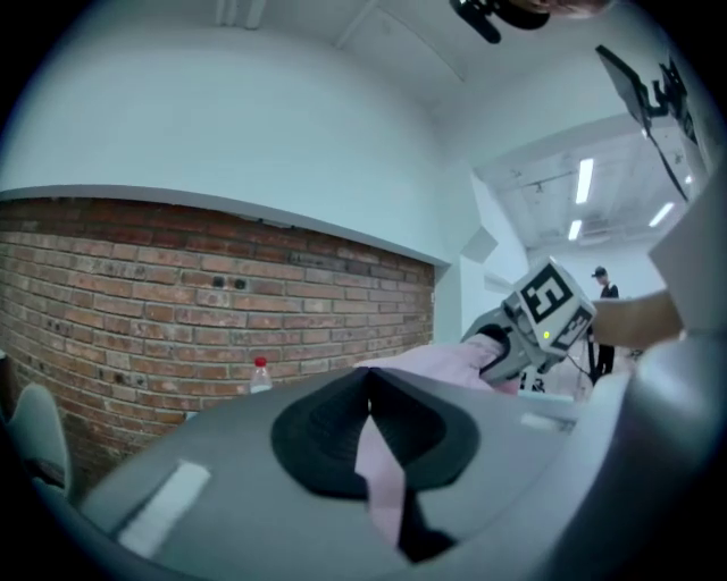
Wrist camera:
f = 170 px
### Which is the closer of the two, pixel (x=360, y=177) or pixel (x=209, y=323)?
pixel (x=209, y=323)

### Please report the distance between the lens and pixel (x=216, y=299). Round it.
roughly 44 centimetres

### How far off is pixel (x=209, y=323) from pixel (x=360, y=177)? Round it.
roughly 78 centimetres

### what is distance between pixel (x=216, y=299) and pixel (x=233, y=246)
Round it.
roughly 18 centimetres

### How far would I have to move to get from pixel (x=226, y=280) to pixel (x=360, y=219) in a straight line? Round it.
roughly 52 centimetres

